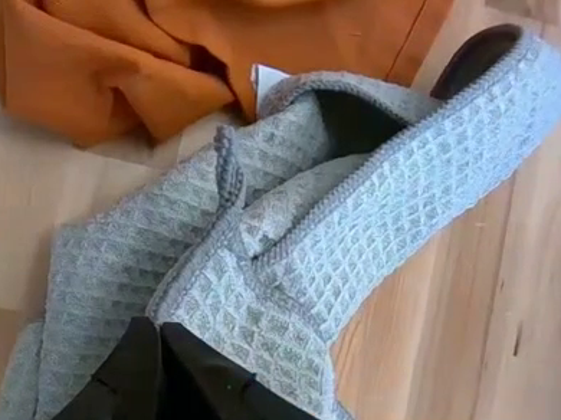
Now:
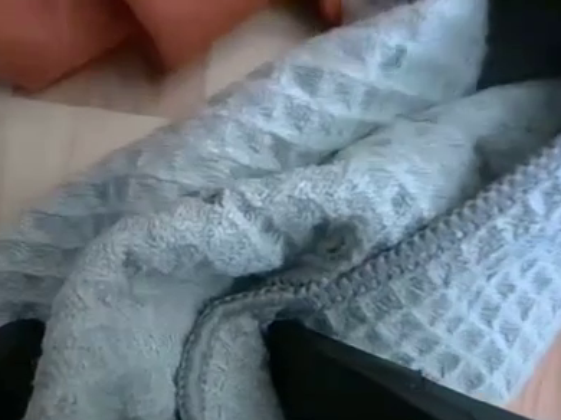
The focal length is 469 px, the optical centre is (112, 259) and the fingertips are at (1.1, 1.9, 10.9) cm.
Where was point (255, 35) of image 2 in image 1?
[206, 124]
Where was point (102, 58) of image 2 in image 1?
[123, 135]
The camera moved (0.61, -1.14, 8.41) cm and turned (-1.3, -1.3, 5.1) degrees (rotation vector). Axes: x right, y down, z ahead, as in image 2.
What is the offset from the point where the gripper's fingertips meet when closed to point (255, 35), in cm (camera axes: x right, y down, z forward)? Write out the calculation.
Match in image 1: (206, 124)
Lens distortion: small
With the camera's turn undone = (206, 124) rotated by (1.3, 1.3, -5.1) degrees = (205, 103)
Shift in y = 103 − 35 = 68 px
Pixels from centre = 103 − 259 = -156 px
Depth = (focal length × move down − pixels from centre × move ahead) / shift = (469 × (-1.14) − (-156) × 8.41) / 68 = (-534.66 − (-1311.96)) / 68 = 777.3 / 68 = 11.4 cm
Right of the camera = (x − centre x) × depth / focal length = (255 − 112) × 11.4 / 469 = 3.5 cm
Down from the camera = (y − centre y) × depth / focal length = (35 − 259) × 11.4 / 469 = -5.4 cm
From the fingertips = (right, down, depth) − fingertips = (3.5, -5.4, 11.4) − (1.1, 1.9, 10.9) = (2.4, -7.3, 0.5) cm
Between the fingers? no
